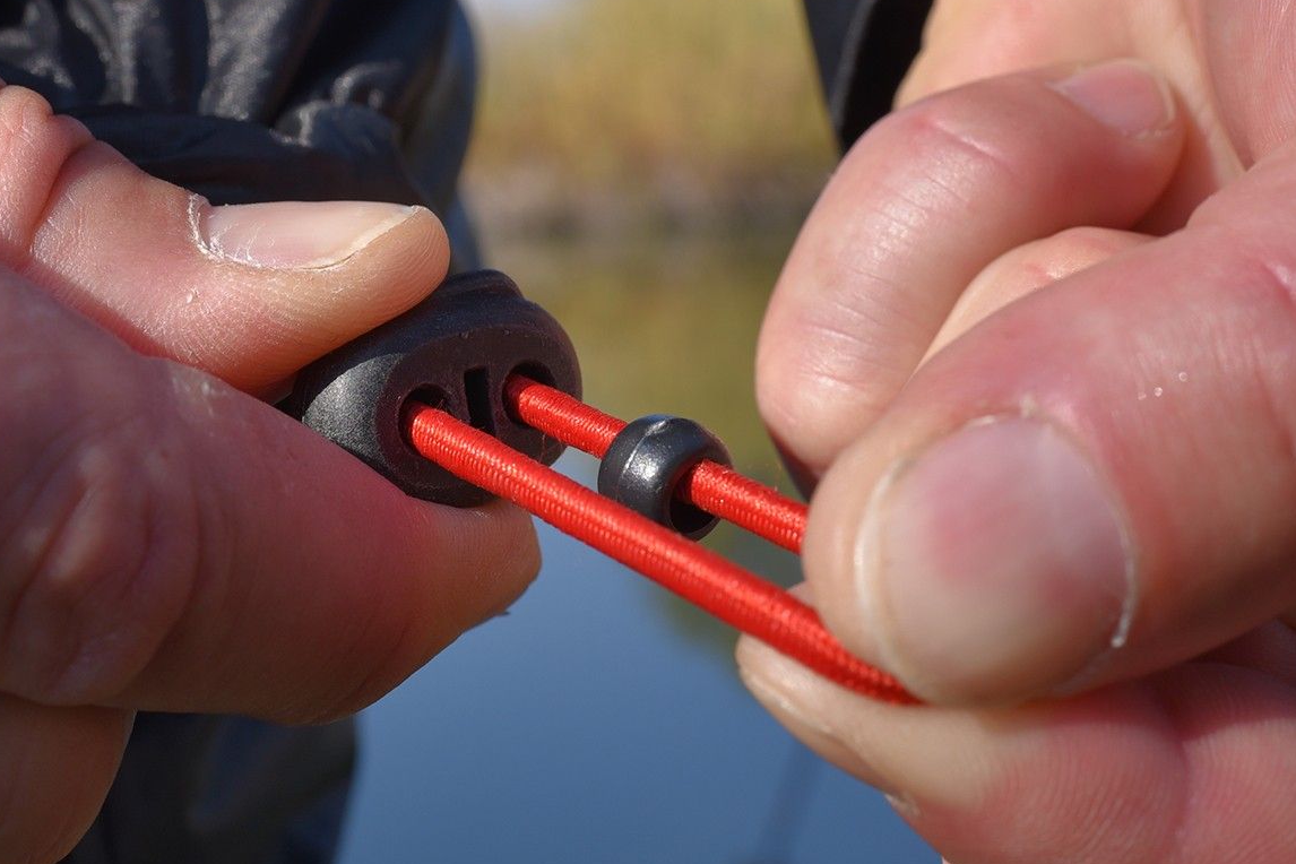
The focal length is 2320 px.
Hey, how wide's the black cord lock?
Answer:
From the image, the width of the black cord lock is estimated at 1.6 cm.
